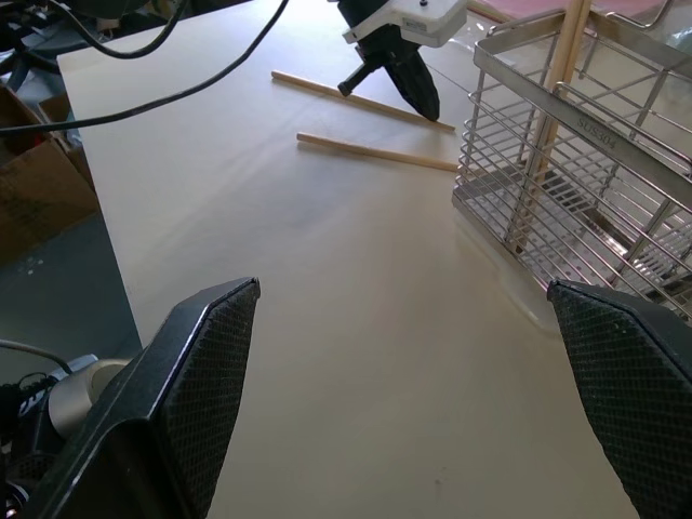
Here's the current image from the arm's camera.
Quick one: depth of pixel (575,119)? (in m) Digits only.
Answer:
0.207
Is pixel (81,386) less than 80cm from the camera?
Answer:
Yes
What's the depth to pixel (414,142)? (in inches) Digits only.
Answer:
17.2
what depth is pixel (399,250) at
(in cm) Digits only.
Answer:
34.6
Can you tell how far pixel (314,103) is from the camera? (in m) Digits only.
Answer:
0.492
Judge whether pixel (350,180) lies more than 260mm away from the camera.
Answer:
Yes
